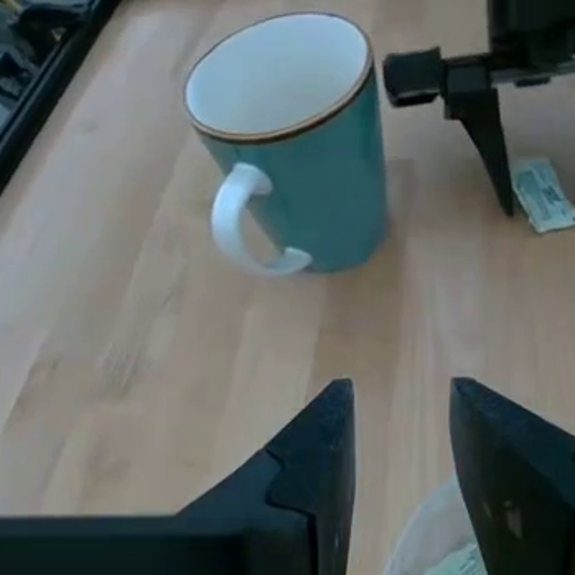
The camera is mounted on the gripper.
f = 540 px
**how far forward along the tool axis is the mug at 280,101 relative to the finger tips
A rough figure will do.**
16 cm.

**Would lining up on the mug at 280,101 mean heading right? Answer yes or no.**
No.

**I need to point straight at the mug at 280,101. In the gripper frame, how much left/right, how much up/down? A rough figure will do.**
Left 4 cm / up 6 cm.

